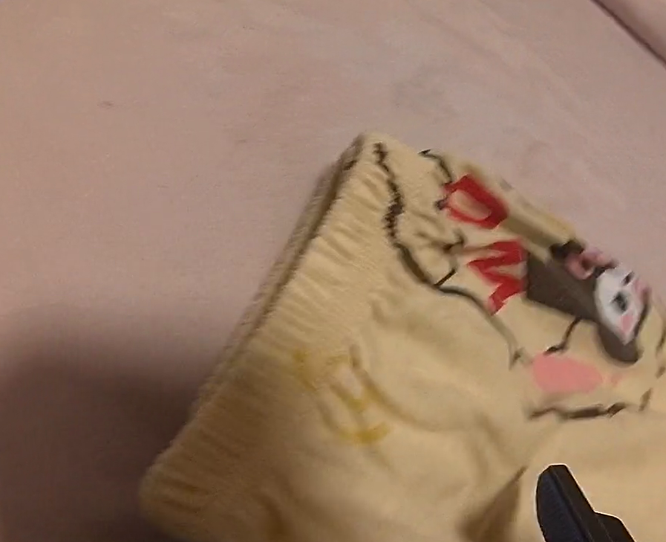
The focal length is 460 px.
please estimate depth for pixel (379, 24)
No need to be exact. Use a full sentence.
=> The estimated depth of pixel (379, 24) from the camera is 21cm.
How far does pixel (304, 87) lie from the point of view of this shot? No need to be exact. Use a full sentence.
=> Pixel (304, 87) sits 17cm from the camera.
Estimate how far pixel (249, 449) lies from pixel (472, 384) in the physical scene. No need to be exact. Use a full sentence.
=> The straight-line distance between pixel (472, 384) and pixel (249, 449) is 6cm.
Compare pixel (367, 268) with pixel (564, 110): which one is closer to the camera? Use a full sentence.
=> Weighing pixel (367, 268) against pixel (564, 110) for camera distance, the nearer is pixel (367, 268).
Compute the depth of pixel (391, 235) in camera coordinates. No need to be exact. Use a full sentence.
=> The estimated depth of pixel (391, 235) from the camera is 12cm.
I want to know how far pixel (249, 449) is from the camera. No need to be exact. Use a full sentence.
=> The image puts pixel (249, 449) at a depth of 9cm.
